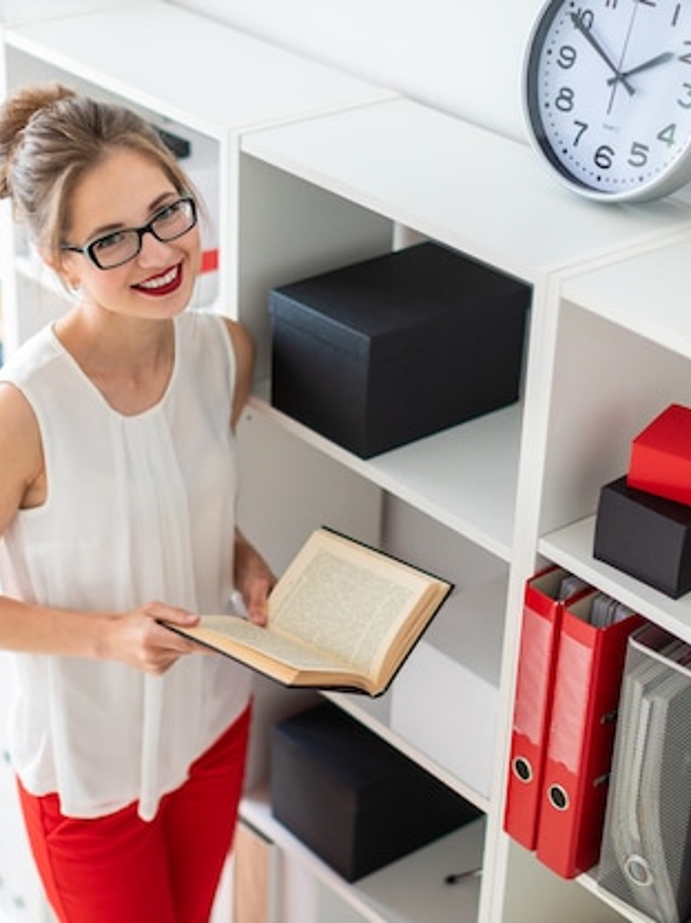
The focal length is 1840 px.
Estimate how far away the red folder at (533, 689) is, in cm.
210.0
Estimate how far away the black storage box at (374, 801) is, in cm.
263.5
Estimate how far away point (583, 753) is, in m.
2.061
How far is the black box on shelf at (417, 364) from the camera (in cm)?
223.6
